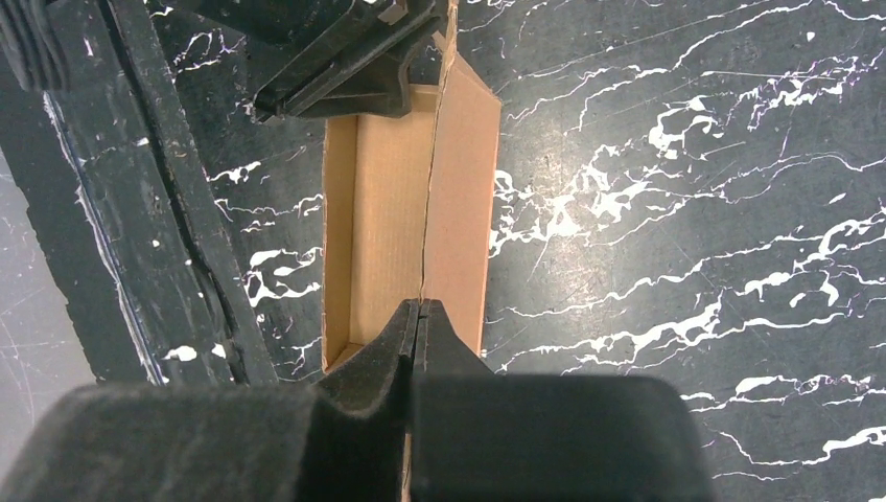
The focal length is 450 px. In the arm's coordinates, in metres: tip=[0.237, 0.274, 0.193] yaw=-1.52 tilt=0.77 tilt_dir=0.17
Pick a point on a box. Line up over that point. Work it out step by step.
Box: at (411, 164)
Spot straight below the gripper: (458, 254)
Error right in the picture ≈ -0.031 m
Error up in the picture ≈ 0.062 m
Picture right, in the arm's axes = (cos(yaw), sin(yaw)) = (cos(-1.52), sin(-1.52)) = (0.051, -0.999)
Picture up, in the arm's axes = (-sin(yaw), cos(yaw)) = (0.999, 0.051)
Move = error right * picture right + error up * picture up = -0.031 * (0.051, -0.999) + 0.062 * (0.999, 0.051) = (0.060, 0.034) m
New position = tip + move = (0.237, 0.274) + (0.060, 0.034) = (0.297, 0.308) m
Distance to move = sqrt(0.060^2 + 0.034^2) = 0.069 m
Lined up already (within 0.02 m)? 0.069 >= 0.02, so no
